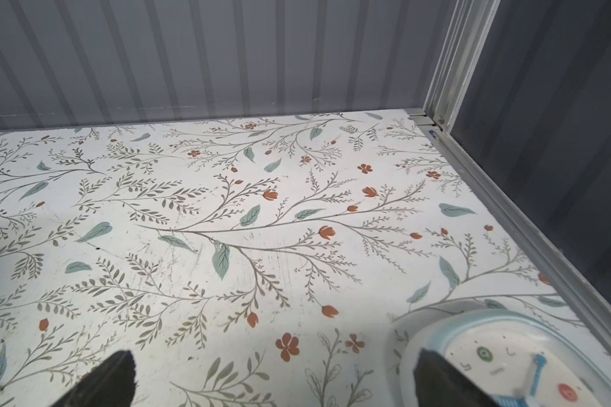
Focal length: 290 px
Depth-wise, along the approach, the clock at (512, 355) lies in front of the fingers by 4.5 cm.
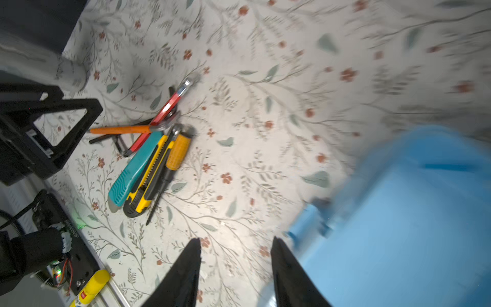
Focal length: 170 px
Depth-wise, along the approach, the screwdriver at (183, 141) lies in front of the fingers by 17.5 cm.
